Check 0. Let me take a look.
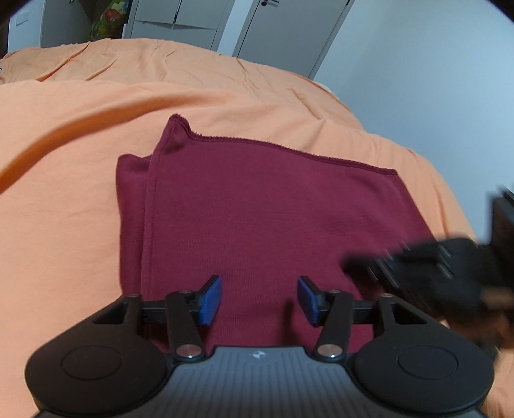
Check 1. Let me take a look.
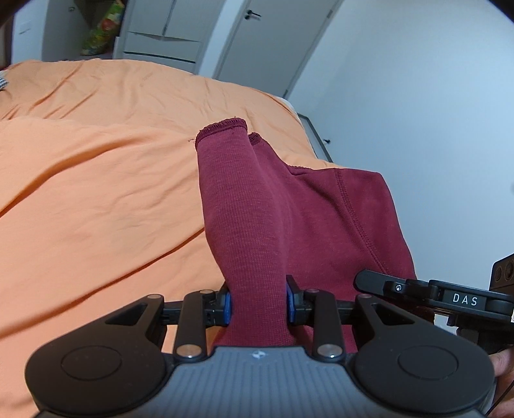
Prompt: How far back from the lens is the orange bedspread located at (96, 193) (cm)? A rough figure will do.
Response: About 40 cm.

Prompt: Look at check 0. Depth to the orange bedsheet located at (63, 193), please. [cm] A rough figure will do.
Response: About 17 cm.

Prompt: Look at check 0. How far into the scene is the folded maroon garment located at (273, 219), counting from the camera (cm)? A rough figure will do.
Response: About 23 cm.

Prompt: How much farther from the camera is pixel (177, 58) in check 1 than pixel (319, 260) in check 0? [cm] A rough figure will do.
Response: 183 cm.

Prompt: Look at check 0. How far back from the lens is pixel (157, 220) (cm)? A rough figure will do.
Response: About 18 cm.

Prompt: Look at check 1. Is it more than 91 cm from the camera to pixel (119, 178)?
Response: No.

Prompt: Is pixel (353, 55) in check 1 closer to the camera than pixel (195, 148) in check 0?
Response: No.

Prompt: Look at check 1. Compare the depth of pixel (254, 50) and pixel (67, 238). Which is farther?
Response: Pixel (254, 50).

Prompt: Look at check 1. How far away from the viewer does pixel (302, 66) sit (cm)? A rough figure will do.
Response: About 235 cm.

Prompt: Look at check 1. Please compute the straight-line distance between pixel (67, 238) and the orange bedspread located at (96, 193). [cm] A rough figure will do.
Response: About 11 cm.

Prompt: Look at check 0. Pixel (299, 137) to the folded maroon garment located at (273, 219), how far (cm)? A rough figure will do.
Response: About 19 cm.

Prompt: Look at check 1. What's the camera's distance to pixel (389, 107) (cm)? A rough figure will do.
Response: About 158 cm.

